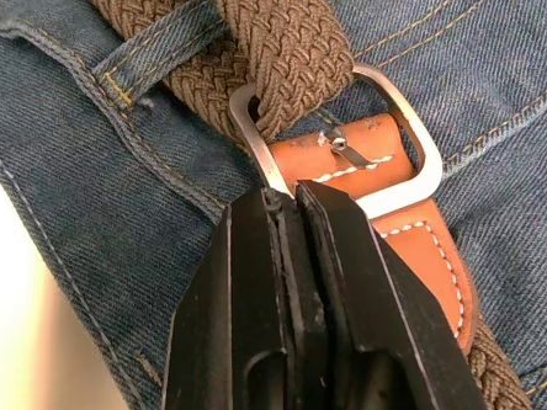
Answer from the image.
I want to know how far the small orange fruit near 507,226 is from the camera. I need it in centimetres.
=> I'd need a view that shows the small orange fruit, and this one doesn't.
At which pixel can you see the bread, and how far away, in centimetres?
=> I can't find the bread in this picture.
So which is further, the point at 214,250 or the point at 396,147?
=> The point at 396,147.
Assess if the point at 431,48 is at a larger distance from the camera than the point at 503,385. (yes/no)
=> Yes.
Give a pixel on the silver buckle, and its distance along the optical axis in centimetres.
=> 426,177, 11.0 cm
